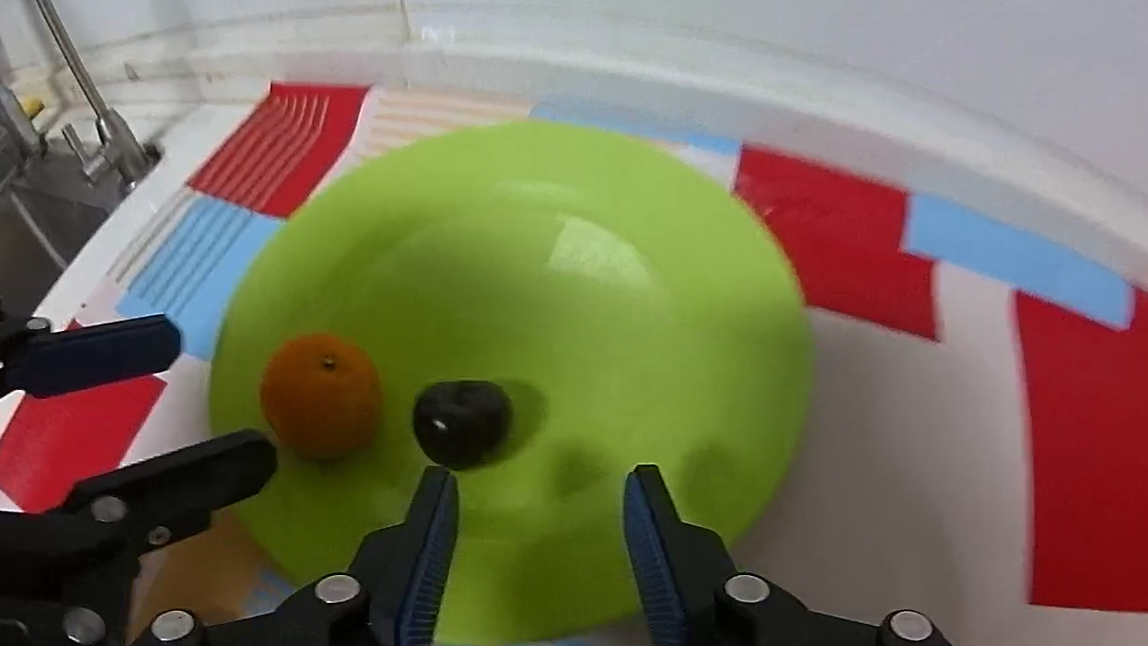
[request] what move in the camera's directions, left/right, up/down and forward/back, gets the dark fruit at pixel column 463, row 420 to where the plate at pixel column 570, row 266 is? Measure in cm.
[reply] right by 3.5, up by 5.2, forward by 5.4
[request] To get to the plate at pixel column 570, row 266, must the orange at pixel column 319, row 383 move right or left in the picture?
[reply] right
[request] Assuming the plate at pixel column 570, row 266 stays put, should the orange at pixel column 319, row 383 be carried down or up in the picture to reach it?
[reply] up
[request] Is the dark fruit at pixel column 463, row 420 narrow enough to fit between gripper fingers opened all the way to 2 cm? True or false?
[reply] False
